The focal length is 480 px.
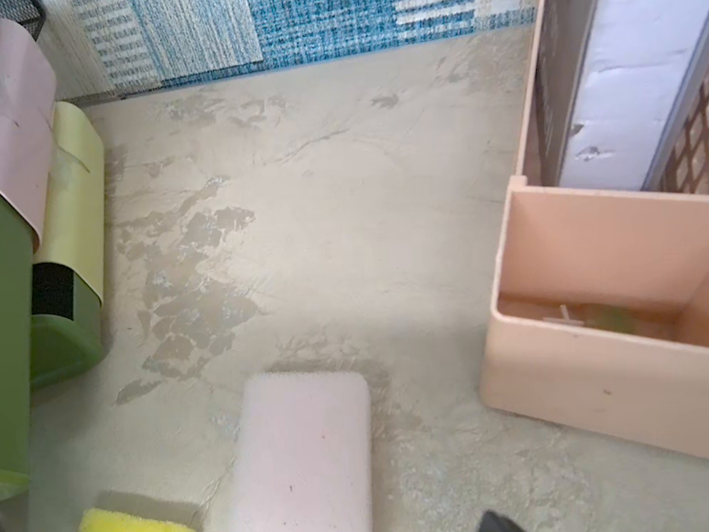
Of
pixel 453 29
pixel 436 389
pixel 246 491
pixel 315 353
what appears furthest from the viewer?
pixel 453 29

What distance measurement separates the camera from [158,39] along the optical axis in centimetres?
51.2

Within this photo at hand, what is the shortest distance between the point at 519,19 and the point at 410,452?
0.385 meters

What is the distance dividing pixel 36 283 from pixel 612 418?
1.078ft

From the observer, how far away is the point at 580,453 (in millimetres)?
265

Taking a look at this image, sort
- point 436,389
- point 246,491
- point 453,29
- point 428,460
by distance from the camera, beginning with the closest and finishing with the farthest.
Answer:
point 246,491 → point 428,460 → point 436,389 → point 453,29

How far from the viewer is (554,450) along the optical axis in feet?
0.875

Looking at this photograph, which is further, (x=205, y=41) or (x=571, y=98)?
(x=205, y=41)

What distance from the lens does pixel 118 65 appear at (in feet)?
1.753

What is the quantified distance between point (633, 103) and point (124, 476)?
33.6cm

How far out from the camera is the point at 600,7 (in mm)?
234

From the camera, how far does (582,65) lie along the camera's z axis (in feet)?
0.838

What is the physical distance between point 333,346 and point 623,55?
0.197 meters

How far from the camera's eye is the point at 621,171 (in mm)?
300

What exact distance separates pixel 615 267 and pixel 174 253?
0.291 meters

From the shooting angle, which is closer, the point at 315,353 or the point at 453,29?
the point at 315,353

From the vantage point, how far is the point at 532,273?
0.277m

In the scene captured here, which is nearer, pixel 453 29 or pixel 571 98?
pixel 571 98

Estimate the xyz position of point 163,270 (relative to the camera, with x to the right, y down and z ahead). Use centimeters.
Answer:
(-15.5, 0.3, 36.9)

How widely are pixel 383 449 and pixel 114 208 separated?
0.317m

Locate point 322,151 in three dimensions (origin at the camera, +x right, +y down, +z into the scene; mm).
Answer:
(-31, -90, 416)

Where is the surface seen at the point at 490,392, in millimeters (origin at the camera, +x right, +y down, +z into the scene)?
(64, 59, 261)

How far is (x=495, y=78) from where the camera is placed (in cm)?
43.0
